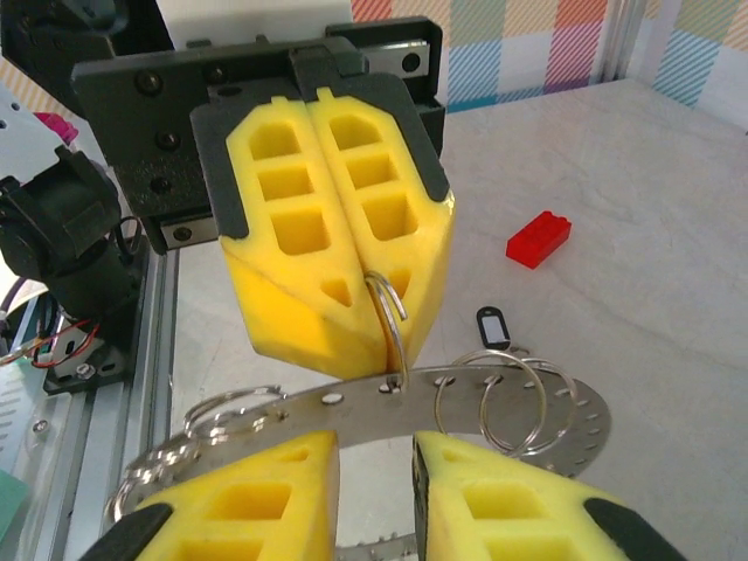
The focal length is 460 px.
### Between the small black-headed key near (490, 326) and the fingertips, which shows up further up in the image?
The small black-headed key near (490, 326)

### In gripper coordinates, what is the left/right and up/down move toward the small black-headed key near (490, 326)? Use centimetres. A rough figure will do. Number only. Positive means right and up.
(10, -13)

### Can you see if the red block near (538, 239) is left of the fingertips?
No

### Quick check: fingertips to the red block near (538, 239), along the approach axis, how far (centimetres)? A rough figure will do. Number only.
34

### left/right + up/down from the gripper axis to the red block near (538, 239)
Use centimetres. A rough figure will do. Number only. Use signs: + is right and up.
(16, -8)

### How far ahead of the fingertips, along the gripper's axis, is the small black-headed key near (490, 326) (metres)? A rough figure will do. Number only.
0.26

